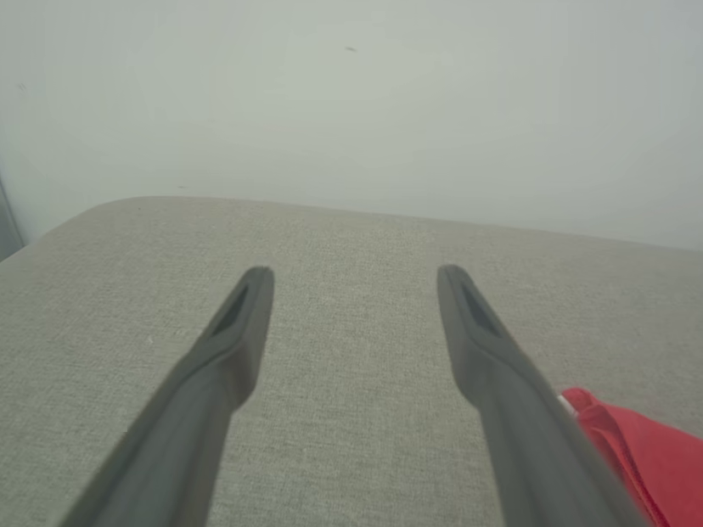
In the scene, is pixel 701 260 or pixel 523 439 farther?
pixel 701 260

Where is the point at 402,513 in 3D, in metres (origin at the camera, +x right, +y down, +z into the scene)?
(0.024, 0.120, 0.201)

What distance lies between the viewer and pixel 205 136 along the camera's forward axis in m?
0.66

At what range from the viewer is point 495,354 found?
0.251 feet

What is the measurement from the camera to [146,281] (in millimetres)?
347

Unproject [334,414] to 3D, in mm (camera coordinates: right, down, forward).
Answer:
(-10, 87, 245)

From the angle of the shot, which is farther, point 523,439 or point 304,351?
point 304,351

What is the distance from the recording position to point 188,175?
27.39 inches

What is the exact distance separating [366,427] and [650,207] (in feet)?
2.01

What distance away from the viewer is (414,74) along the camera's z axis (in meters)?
0.56

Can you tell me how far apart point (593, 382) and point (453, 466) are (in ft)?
0.39

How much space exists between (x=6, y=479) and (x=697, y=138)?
0.80 metres

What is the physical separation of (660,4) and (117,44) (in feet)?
2.42

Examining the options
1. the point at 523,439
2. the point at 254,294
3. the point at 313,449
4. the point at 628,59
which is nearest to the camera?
the point at 523,439

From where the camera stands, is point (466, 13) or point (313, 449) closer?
point (313, 449)

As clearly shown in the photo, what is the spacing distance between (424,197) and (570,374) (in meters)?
0.42

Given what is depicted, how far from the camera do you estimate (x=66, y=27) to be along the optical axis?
0.60 metres

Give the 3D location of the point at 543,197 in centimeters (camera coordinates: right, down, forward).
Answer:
(29.6, -10.3, 62.5)

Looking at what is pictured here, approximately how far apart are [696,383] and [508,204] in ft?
1.34

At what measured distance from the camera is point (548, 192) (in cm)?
62.0

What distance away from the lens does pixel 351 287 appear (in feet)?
1.14

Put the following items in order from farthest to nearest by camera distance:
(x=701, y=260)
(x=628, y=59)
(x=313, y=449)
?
(x=628, y=59)
(x=701, y=260)
(x=313, y=449)

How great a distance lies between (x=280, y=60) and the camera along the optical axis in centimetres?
57.9
